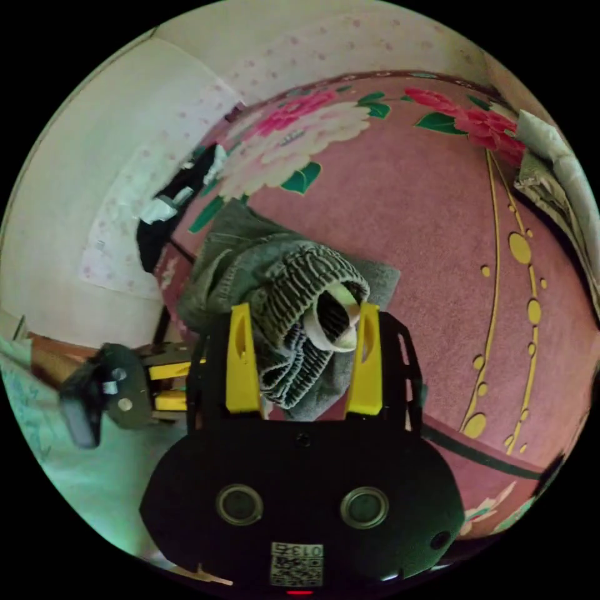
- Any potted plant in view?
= Nope.
- What is the depth value of the surface at [367, 231], in centimetres?
= 29.7
